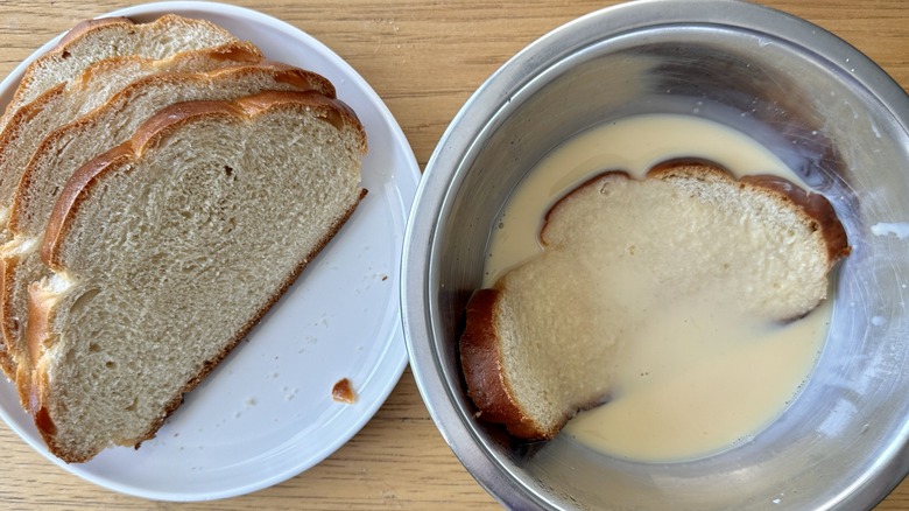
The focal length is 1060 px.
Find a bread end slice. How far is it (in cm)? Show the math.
Position in the image: (177, 256)
Edges: (37, 427), (321, 95)
Apparent size = sqrt((321 - 37)^2 + (427 - 95)^2) = 437 px
Real size ≈ 16.0 cm
Depth = focal length * real size / apparent size = 1060 * 16.0 / 437 = 38.8 cm
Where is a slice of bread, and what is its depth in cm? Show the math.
Position in the image: (662, 254)
Edges: (463, 366), (819, 195)
Apparent size = sqrt((819 - 463)^2 + (366 - 195)^2) = 395 px
Real size ≈ 14.1 cm
Depth = focal length * real size / apparent size = 1060 * 14.1 / 395 = 37.8 cm
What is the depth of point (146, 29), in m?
0.386
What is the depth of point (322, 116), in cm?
38.7
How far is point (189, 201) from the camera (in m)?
0.382
